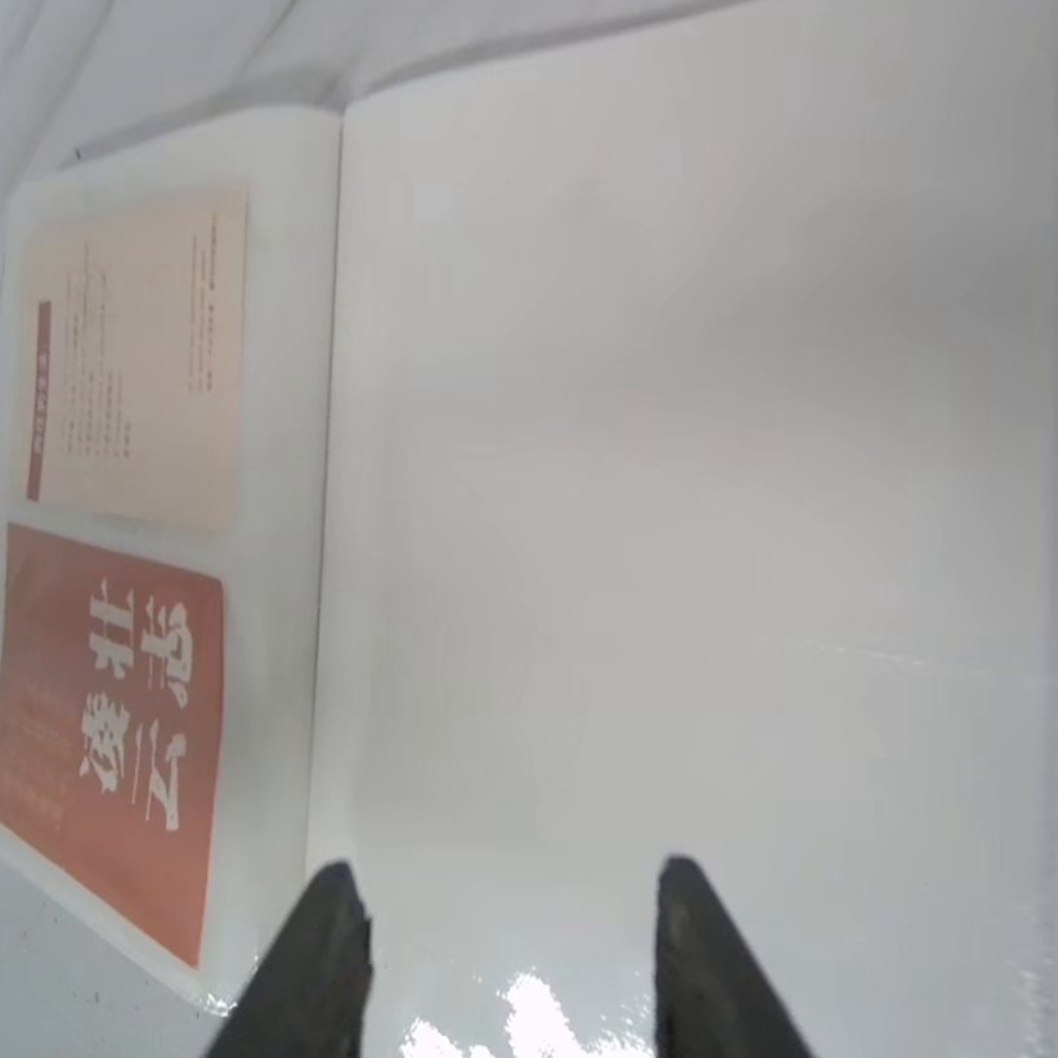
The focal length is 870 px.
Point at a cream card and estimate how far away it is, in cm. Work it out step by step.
Position in the image: (129, 303)
Endpoints: (123, 515), (131, 207)
Size in the image = √((131 - 123)² + (515 - 207)²) = 308 px
Real size ≈ 9.6 cm
Distance from the camera = focal length × real size / size in the image = 870 × 9.6 / 308 = 27.1 cm
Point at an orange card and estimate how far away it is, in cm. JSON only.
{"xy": [103, 736], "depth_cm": 27.9}
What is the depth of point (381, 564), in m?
0.234
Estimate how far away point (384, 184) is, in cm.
24.3
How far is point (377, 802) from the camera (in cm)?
22.9
